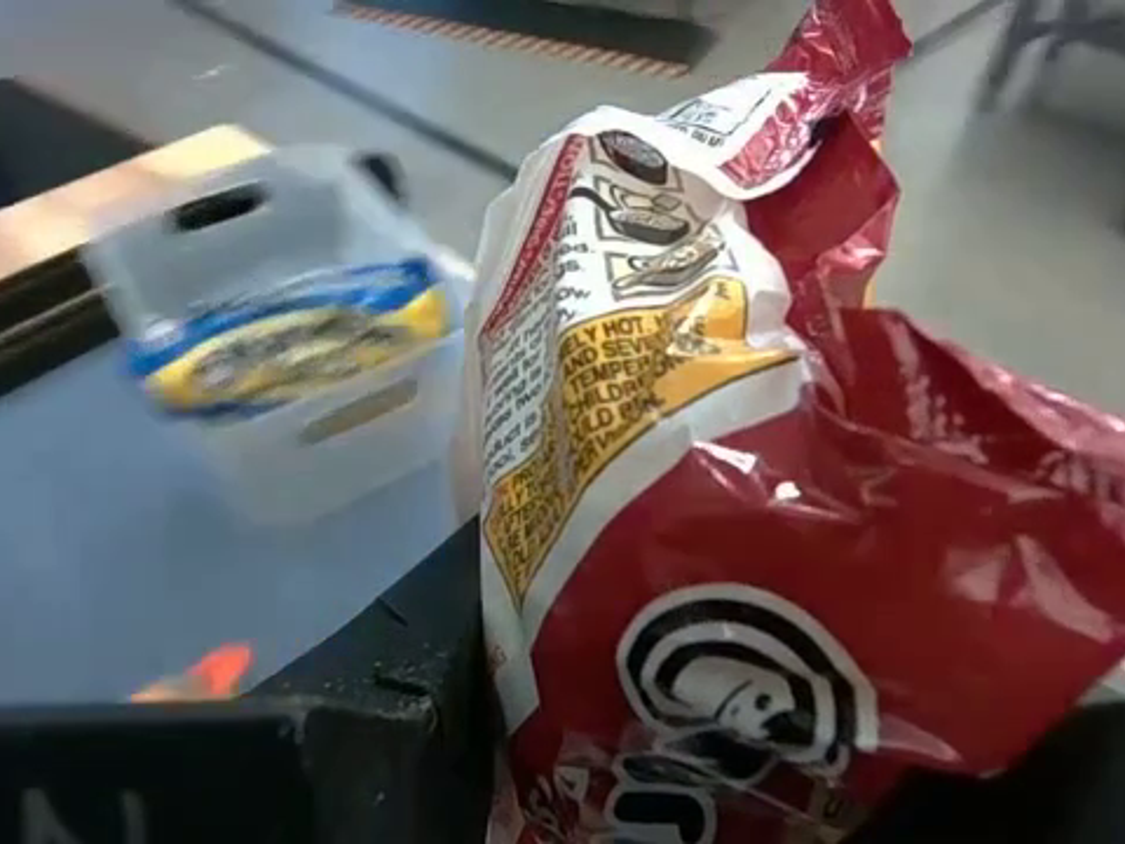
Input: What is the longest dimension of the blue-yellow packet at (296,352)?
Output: 11.5 cm
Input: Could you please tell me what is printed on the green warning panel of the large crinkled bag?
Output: The panel is yellow-orange, with a heat warning.
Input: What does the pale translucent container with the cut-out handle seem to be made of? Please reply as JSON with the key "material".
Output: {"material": "plastic"}
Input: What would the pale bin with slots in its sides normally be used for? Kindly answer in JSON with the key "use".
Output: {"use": "holding and carrying items"}
